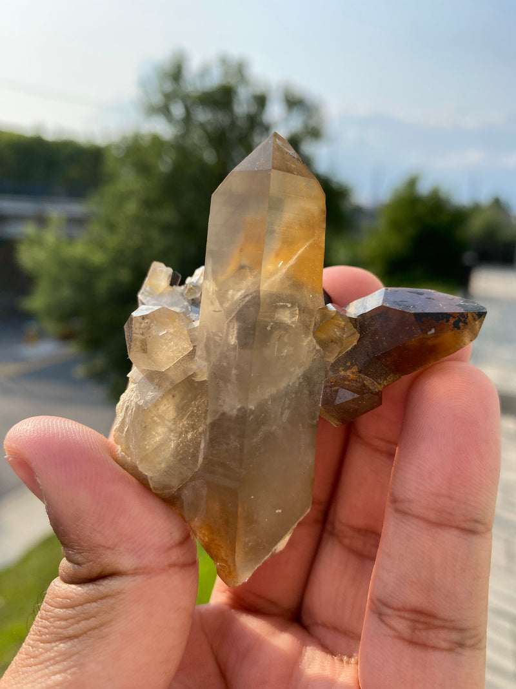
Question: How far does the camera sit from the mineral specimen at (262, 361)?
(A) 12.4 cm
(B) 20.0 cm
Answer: (A)

